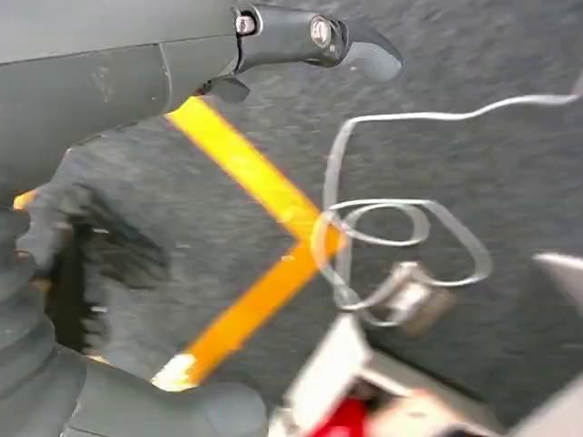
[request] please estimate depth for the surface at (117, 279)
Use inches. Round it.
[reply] 23in
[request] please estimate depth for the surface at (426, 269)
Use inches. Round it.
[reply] 22in
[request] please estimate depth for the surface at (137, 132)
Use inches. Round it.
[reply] 21in
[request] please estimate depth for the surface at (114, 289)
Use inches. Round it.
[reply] 23in
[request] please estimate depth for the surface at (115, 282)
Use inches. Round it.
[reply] 23in
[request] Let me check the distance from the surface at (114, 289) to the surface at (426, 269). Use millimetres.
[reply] 458mm
